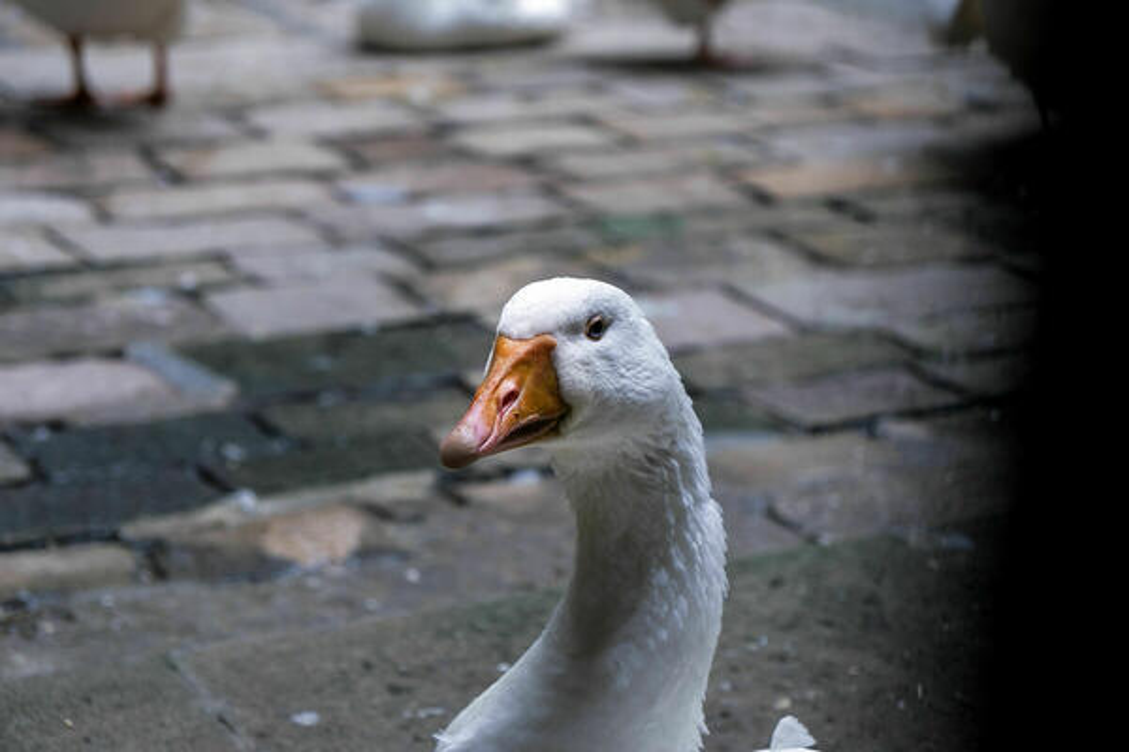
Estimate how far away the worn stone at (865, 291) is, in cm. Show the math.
Opposite edges: (765, 304), (1019, 289)
True span: about 24.5 cm
Span in the image = sqrt((1019 - 765)^2 + (304 - 289)^2) = 254 px
Focal length: about 2600 px
Depth = focal length * true span / span in the image = 2600 * 24.5 / 254 = 250.8 cm
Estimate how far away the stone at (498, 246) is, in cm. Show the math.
Opposite edges: (421, 254), (597, 237)
True span: about 18.1 cm
Span in the image = sqrt((597 - 421)^2 + (254 - 237)^2) = 177 px
Depth = focal length * true span / span in the image = 2600 * 18.1 / 177 = 265.9 cm
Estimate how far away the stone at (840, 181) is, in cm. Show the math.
Opposite edges: (745, 186), (933, 167)
True span: about 21.6 cm
Span in the image = sqrt((933 - 745)^2 + (186 - 167)^2) = 189 px
Depth = focal length * true span / span in the image = 2600 * 21.6 / 189 = 297.1 cm
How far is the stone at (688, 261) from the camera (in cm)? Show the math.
Opposite edges: (603, 266), (797, 254)
True span: about 19.6 cm
Span in the image = sqrt((797 - 603)^2 + (266 - 254)^2) = 194 px
Depth = focal length * true span / span in the image = 2600 * 19.6 / 194 = 262.7 cm
